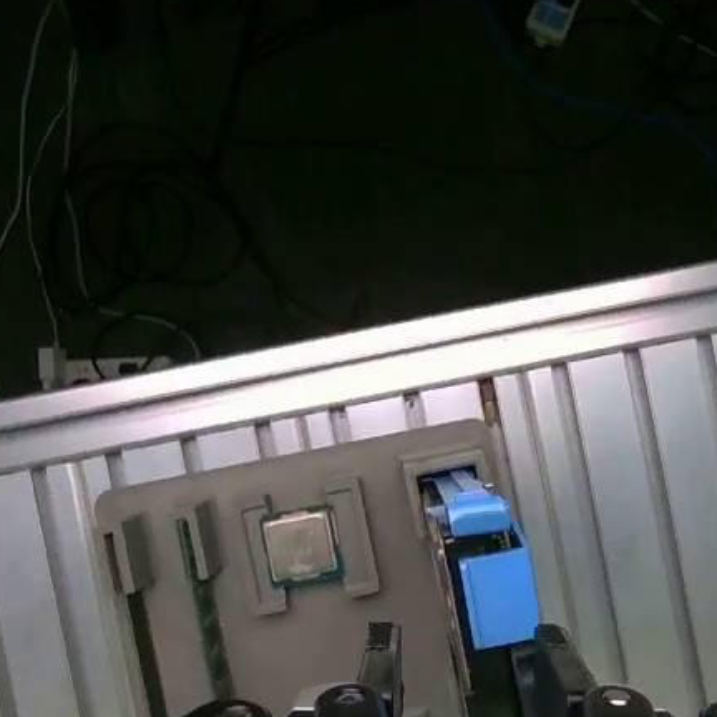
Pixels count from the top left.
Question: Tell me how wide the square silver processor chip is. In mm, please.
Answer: Roughly 34 millimetres.

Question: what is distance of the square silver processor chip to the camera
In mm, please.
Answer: Roughly 326 millimetres.

